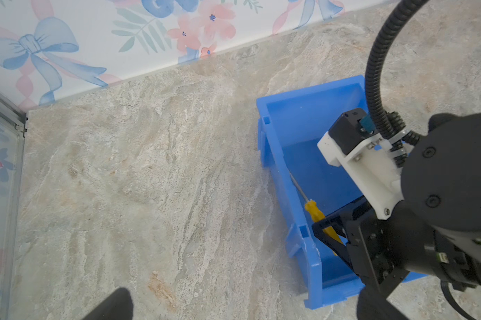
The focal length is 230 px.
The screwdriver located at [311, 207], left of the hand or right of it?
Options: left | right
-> right
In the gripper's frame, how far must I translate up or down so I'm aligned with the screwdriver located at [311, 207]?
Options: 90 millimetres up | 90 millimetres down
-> 90 millimetres down
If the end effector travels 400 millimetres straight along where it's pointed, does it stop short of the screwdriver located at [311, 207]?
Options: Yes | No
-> No
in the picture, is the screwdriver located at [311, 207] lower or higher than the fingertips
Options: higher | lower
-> higher
